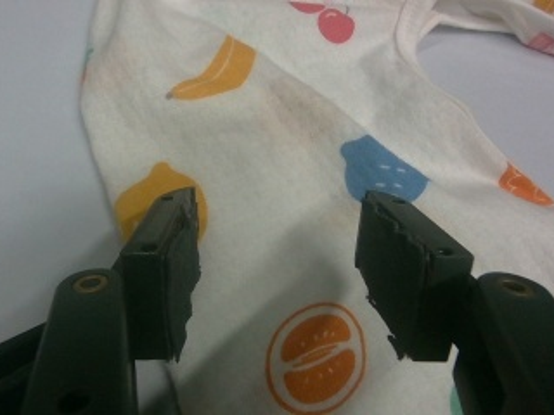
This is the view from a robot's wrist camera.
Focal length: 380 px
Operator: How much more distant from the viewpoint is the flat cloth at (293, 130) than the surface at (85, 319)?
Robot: The flat cloth at (293, 130) is 7.7 cm farther back.
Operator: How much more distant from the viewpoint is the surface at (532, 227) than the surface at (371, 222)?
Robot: The surface at (532, 227) is 4.3 cm farther back.
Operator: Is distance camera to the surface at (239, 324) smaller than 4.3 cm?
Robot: nope
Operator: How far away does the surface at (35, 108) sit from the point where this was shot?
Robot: Somewhere near 11.5 cm.
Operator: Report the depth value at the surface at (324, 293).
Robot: Roughly 11.4 cm.
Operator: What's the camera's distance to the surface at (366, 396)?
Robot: 10.6 cm or so.
